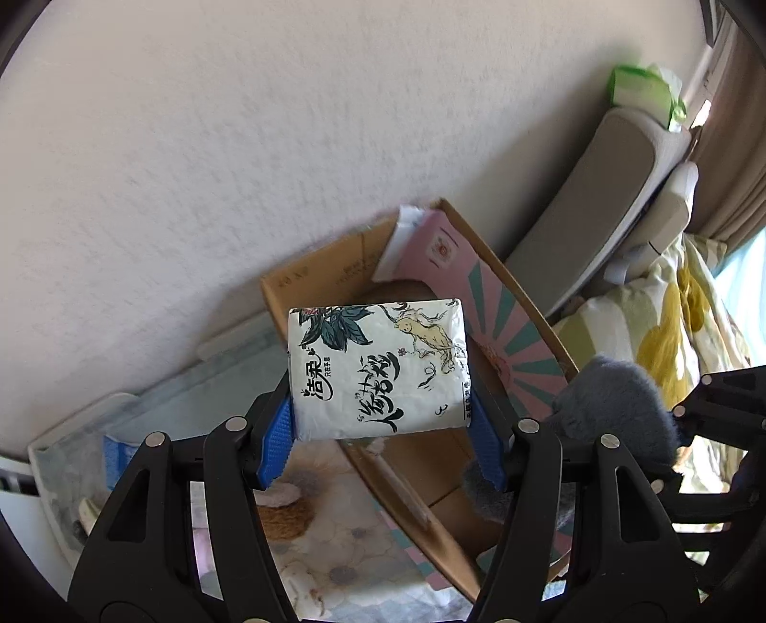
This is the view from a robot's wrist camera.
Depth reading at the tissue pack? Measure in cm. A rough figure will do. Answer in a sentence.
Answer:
The picture puts the tissue pack at a depth of 9 cm.
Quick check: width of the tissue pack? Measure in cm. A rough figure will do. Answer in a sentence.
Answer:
A grasp on the tissue pack requires a jaw opening of about 6 cm.
